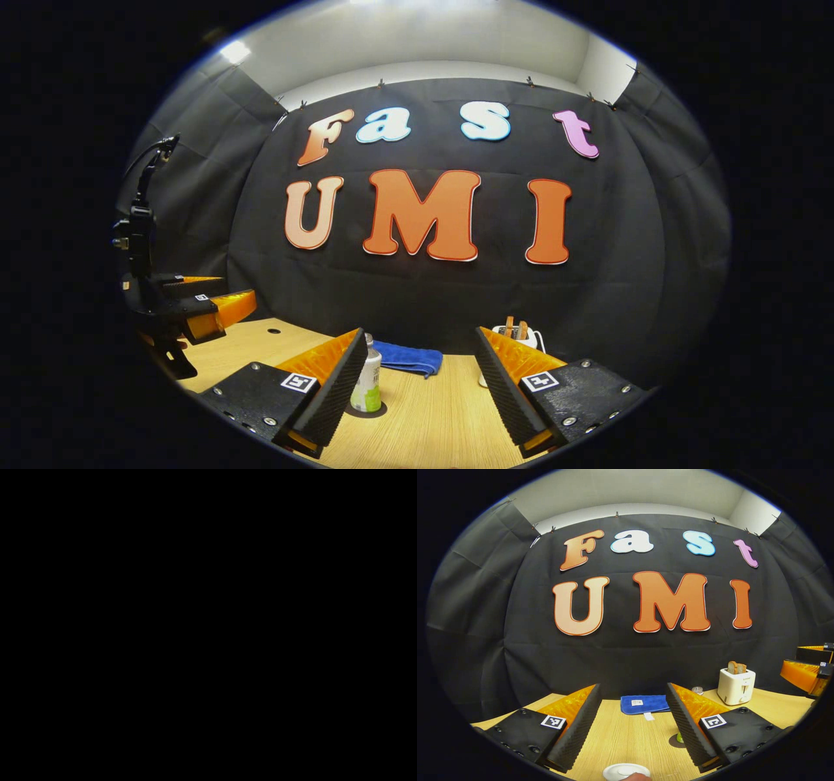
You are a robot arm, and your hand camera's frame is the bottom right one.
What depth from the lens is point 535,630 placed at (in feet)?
2.095

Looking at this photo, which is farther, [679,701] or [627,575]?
[627,575]

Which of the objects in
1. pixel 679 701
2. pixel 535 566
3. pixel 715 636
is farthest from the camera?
pixel 535 566

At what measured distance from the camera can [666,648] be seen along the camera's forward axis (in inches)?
23.47

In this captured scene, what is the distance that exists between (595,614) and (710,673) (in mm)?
653

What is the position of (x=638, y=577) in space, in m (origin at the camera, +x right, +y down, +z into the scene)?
(0.057, -0.259, 0.629)

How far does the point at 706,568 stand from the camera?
585 mm

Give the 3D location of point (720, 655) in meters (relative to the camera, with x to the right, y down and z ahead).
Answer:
(0.450, 0.164, 0.532)

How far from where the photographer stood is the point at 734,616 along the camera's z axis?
51.9cm

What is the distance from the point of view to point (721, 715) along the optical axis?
5.7cm

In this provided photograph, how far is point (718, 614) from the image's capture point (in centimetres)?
54.1

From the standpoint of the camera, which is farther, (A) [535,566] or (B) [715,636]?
(A) [535,566]

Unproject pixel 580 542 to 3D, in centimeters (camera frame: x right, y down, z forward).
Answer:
(-27.5, -56.5, 66.8)

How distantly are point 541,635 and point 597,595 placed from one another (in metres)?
0.386

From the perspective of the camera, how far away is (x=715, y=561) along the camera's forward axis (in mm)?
576

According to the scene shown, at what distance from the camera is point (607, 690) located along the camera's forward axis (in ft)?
2.092

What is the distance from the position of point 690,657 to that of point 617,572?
1.899 ft

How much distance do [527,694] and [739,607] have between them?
1300mm

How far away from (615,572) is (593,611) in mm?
246

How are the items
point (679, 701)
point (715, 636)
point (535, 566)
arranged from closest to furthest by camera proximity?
point (679, 701), point (715, 636), point (535, 566)

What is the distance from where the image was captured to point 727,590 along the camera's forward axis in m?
0.537

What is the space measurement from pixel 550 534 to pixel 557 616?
2.364ft

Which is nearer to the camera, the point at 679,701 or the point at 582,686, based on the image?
the point at 679,701
